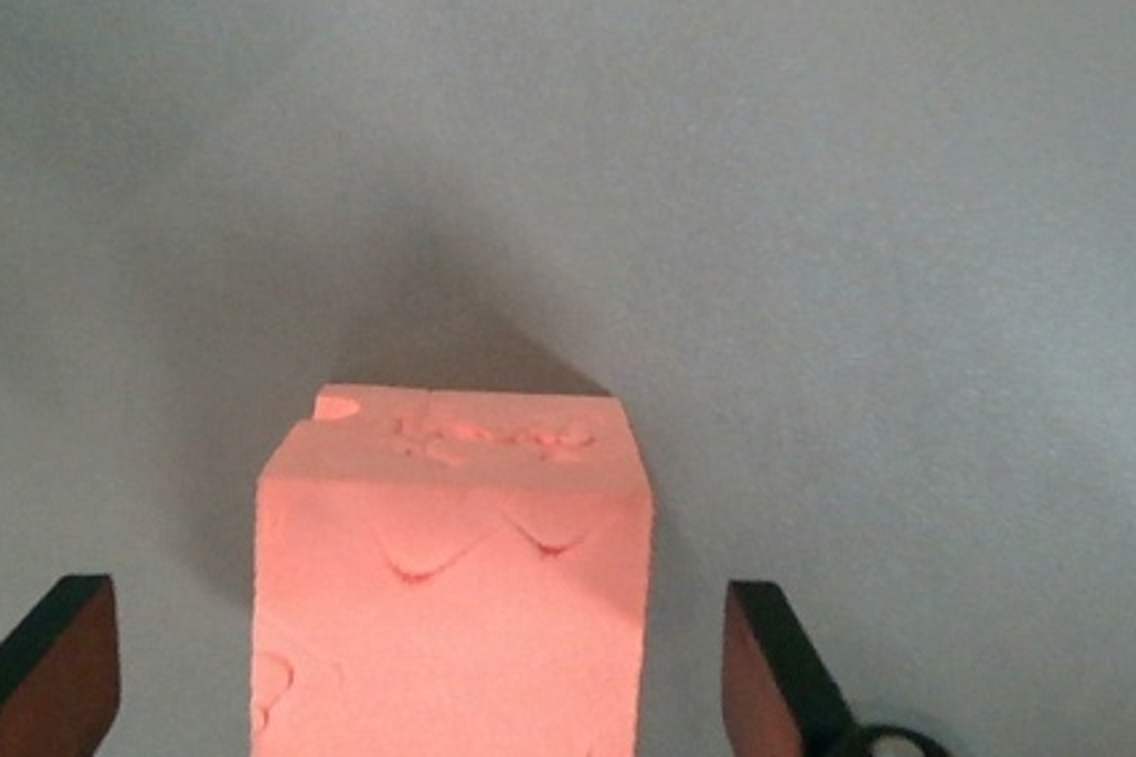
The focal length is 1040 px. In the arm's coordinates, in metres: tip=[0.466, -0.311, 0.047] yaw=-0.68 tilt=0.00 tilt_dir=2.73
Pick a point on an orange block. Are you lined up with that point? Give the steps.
Orange block: pixel (449, 630)
Where the gripper would land: (421, 647)
Offset right in the image ~ 0.005 m
Offset up in the image ~ 0.004 m
Image right, in the arm's axes = (cos(yaw), sin(yaw)) = (cos(-0.68), sin(-0.68)) = (0.778, -0.629)
Image up, in the arm's axes = (-sin(yaw), cos(yaw)) = (0.629, 0.778)
Move = offset right * image right + offset up * image up = 0.005 * (0.778, -0.629) + 0.004 * (0.629, 0.778) = (0.006, 0.000) m
Goal = tip + move = (0.466, -0.311) + (0.006, 0.000) = (0.472, -0.311) m
Distance to move = sqrt(0.006**2 + 0.000**2) = 0.006 m
Lined up (within 0.02 m)? 0.006 < 0.02, so yes
